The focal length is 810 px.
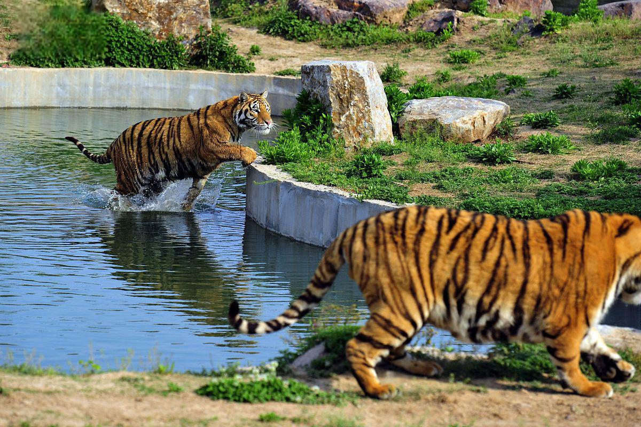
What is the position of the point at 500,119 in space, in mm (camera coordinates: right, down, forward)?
(3192, -1660, 14391)

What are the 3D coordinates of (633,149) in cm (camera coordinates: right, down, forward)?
(505, -103, 1310)

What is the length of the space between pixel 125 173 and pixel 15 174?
8.14ft

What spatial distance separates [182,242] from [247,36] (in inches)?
642

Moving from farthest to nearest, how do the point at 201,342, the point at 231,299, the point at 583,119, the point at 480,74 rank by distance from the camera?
the point at 480,74 > the point at 583,119 > the point at 231,299 > the point at 201,342

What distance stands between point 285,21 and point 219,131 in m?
15.0

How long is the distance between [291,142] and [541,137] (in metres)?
4.12

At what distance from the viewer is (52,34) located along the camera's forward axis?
72.8 ft

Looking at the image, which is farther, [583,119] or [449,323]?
[583,119]

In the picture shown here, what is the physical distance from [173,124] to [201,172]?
0.85 m

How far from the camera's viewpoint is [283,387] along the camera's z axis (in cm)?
500

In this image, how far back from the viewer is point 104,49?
865 inches

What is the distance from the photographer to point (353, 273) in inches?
207

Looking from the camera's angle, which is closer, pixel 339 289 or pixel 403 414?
pixel 403 414

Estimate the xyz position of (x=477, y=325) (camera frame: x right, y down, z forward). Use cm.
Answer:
(102, 72, 527)

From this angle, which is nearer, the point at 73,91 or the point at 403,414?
the point at 403,414

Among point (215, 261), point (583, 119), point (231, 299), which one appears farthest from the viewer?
point (583, 119)

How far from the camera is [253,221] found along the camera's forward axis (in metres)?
12.3

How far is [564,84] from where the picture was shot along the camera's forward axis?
17.3 m

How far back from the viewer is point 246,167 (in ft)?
40.9

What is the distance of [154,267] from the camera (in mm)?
9766

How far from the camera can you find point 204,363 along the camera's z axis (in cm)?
656

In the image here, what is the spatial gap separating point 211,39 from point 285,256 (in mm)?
14182
